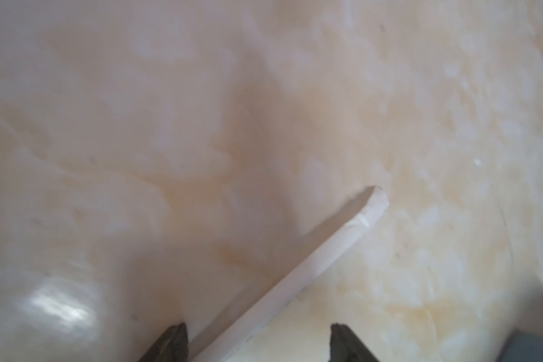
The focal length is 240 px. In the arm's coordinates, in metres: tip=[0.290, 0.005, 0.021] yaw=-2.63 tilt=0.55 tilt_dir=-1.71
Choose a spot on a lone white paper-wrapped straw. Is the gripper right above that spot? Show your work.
Lone white paper-wrapped straw: pixel (299, 283)
Spot straight below the gripper: (246, 325)
Offset right in the image ≈ 0.025 m
Offset up in the image ≈ 0.014 m
Image right, in the arm's axes = (cos(yaw), sin(yaw)) = (cos(-2.63), sin(-2.63)) = (-0.872, -0.490)
Image up, in the arm's axes = (-sin(yaw), cos(yaw)) = (0.490, -0.872)
Move = offset right · image right + offset up · image up = 0.025 · (-0.872, -0.490) + 0.014 · (0.490, -0.872) = (-0.015, -0.024) m
Goal = tip + move = (0.290, 0.005) + (-0.015, -0.024) = (0.275, -0.019) m
Length of the move = √((-0.015)² + (-0.024)²) = 0.028 m
Lined up (within 0.02 m)? 0.028 ≥ 0.02, so no
